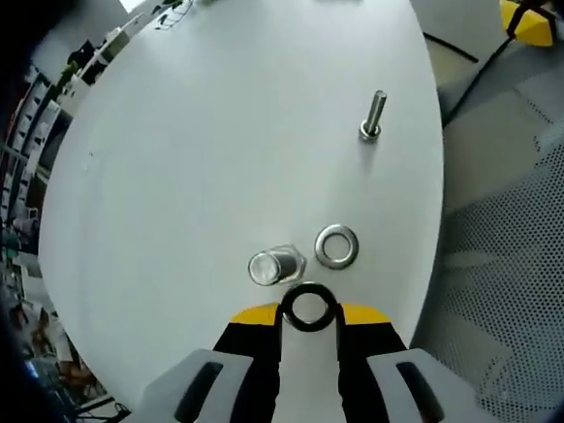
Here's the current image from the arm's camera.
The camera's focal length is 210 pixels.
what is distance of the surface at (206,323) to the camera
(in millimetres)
I'd estimate 174 mm.
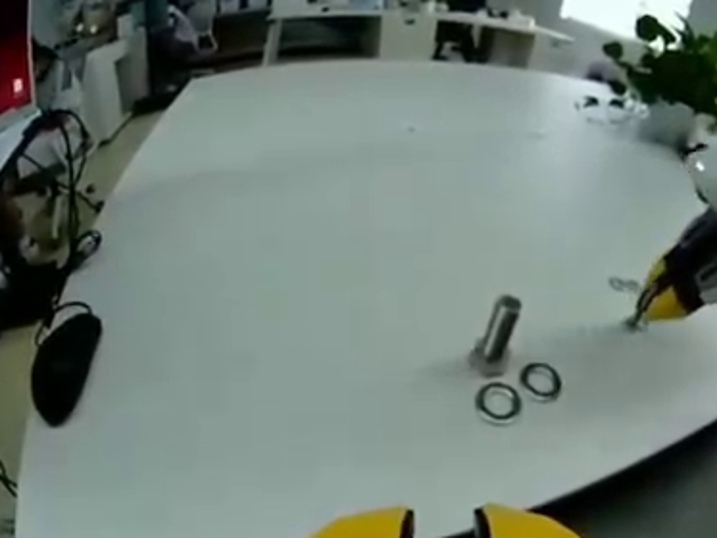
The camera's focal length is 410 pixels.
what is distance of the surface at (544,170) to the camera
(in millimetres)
I'd estimate 580 mm.
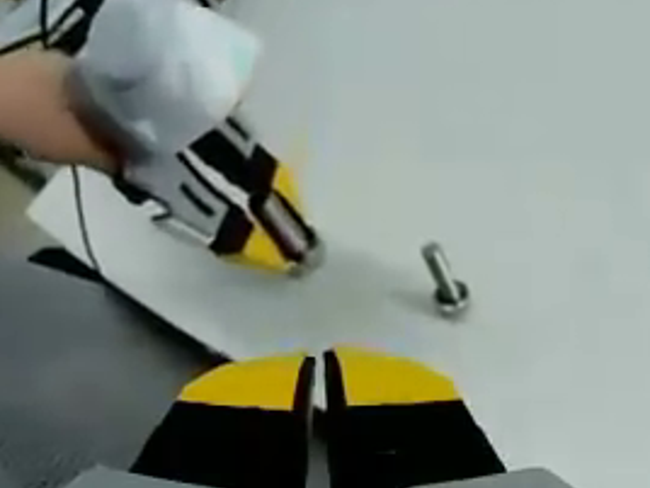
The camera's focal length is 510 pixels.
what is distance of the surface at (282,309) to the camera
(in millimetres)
I'd estimate 348 mm.
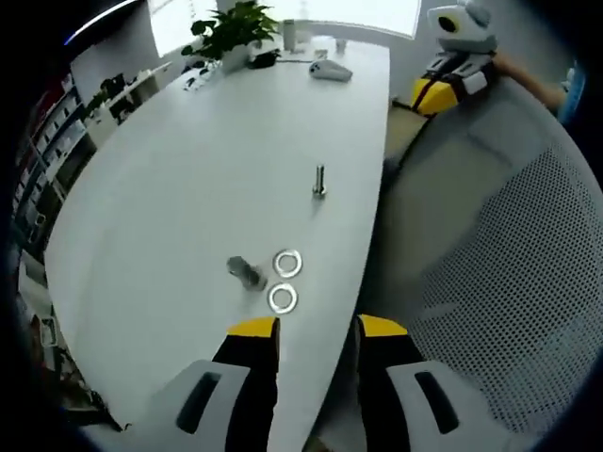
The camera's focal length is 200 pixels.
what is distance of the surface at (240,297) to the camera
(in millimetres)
I'd estimate 223 mm.
